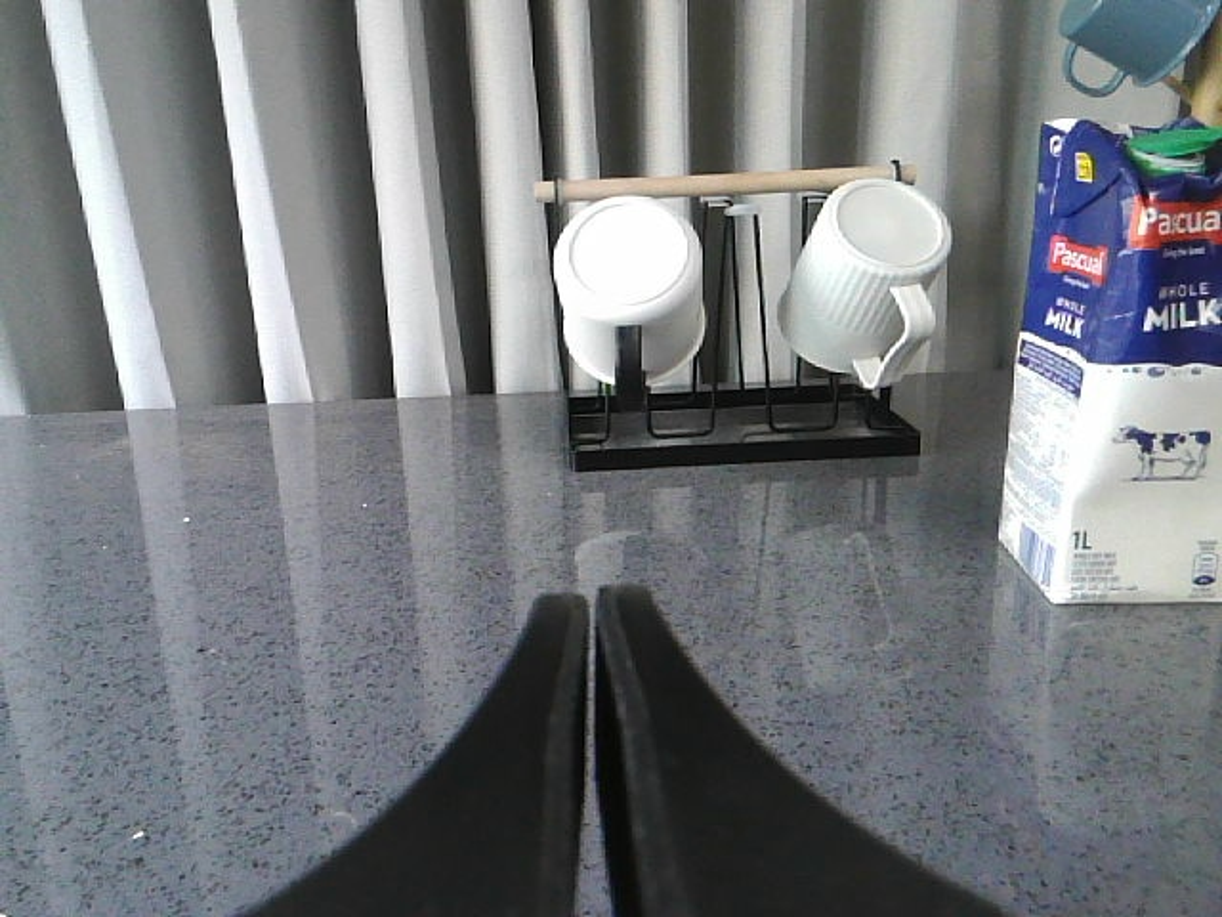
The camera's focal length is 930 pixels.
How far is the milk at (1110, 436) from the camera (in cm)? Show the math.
Real size ≈ 19.8 cm
Edges: (1110, 130), (1110, 602)
Size in pixels = 602 − 130 = 472 px
Distance from the camera = focal length × real size ÷ size in pixels = 930 × 19.8 ÷ 472 = 39.0 cm
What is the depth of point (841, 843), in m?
0.066
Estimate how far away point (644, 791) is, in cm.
7.3
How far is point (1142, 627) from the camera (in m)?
0.390
